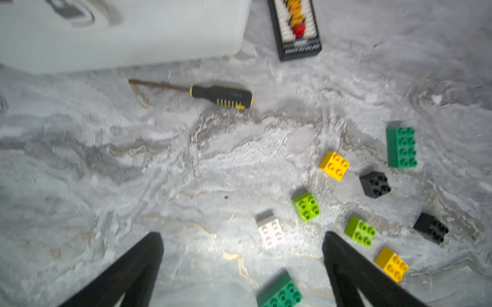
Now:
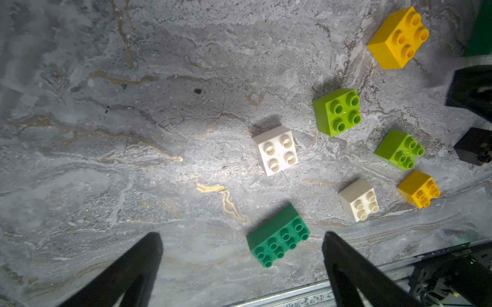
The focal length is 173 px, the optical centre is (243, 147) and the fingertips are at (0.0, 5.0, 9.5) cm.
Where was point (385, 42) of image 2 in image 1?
[325, 168]
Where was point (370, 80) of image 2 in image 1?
[326, 185]
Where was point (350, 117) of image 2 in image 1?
[313, 210]
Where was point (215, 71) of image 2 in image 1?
[235, 187]
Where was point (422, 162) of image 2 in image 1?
[390, 241]
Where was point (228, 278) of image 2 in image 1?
out of view
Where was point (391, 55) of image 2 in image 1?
[331, 174]
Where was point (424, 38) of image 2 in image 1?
[347, 165]
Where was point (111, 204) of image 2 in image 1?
[174, 265]
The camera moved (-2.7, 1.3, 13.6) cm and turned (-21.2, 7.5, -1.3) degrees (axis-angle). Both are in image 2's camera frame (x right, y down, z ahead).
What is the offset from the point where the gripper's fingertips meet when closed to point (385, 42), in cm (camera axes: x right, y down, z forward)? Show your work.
In image 1: (325, 168)
Lens distortion: small
Without the rotation = (325, 168) rotated by (21.2, -7.5, 1.3) degrees = (300, 105)
Disparity in x = 300 − 385 = -85 px
Pixels from centre = 300 − 243 = 57 px
Depth = (focal length × move right − pixels from centre × move ahead) ÷ disparity = (173 × (-2.7) − 57 × 13.6) ÷ (-85) = (-467.1 − 775.2) ÷ (-85) = -1242.3 ÷ (-85) = 14.6 cm
Right of the camera ≈ 12.1 cm
Down from the camera ≈ -8.3 cm
Offset = (right, down, depth) − fingertips = (12.1, -8.3, 14.6) − (0.0, 5.0, 9.5) = (12.1, -13.3, 5.1) cm
Would the fingertips close on that exact spot? no
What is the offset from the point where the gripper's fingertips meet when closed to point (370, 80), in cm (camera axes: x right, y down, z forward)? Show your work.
In image 1: (326, 185)
Lens distortion: small
Without the rotation = (326, 185) rotated by (21.2, -7.5, 1.3) degrees = (299, 121)
Disparity in x = 299 − 370 = -71 px
Pixels from centre = 299 − 243 = 56 px
Depth = (focal length × move right − pixels from centre × move ahead) ÷ disparity = (173 × (-2.7) − 56 × 13.6) ÷ (-71) = (-467.1 − 761.6) ÷ (-71) = -1228.7 ÷ (-71) = 17.3 cm
Right of the camera ≈ 12.8 cm
Down from the camera ≈ -6.3 cm
Offset = (right, down, depth) − fingertips = (12.8, -6.3, 17.3) − (0.0, 5.0, 9.5) = (12.8, -11.3, 7.8) cm
Would the fingertips close on that exact spot? no
